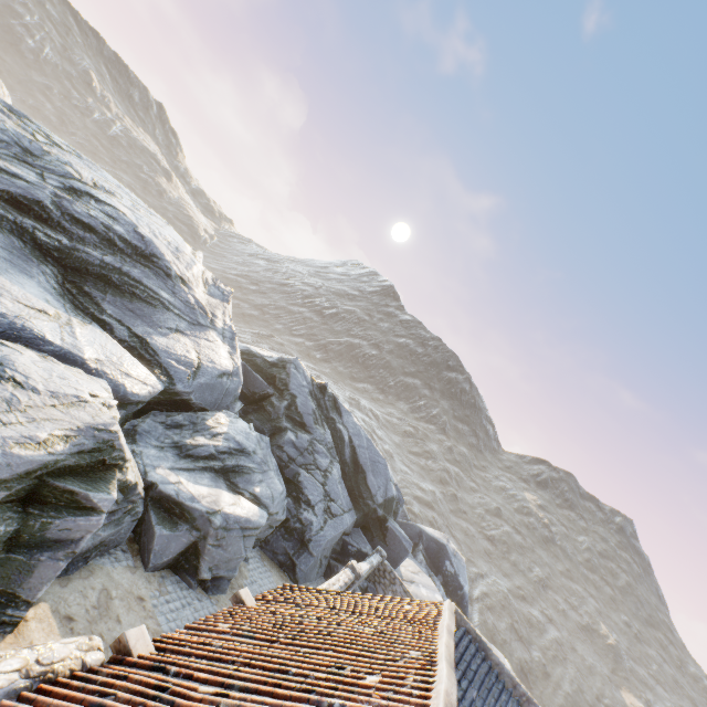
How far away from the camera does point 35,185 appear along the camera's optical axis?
1269cm

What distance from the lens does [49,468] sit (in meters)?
6.62

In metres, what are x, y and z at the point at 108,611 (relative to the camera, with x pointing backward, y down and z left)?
(-8.52, 6.21, 5.89)

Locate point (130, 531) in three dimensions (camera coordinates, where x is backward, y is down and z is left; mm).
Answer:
(-10422, 5260, 6563)

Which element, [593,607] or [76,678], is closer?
[76,678]

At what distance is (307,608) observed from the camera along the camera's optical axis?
7574 millimetres

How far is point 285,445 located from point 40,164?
16166mm

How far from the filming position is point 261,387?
21.7 metres

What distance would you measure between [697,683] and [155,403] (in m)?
114

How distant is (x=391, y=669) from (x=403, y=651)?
76 centimetres

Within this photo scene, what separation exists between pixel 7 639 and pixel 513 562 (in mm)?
67609

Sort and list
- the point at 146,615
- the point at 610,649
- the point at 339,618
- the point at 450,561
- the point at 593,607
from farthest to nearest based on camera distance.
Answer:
the point at 593,607, the point at 610,649, the point at 450,561, the point at 146,615, the point at 339,618

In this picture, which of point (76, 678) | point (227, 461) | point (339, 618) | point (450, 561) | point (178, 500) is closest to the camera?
point (76, 678)

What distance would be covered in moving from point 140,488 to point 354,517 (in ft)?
42.1

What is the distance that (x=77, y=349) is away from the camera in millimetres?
10125

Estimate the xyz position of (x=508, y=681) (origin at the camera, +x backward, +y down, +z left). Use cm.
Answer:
(-769, 712, -338)

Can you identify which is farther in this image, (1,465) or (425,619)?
(425,619)

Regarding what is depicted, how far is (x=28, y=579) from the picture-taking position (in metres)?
6.72

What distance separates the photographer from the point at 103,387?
30.7 feet

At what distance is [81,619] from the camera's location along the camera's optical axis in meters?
7.89

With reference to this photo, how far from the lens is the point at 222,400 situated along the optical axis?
16.5 metres

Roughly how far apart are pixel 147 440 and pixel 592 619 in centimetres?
7927

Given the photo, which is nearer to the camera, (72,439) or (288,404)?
(72,439)
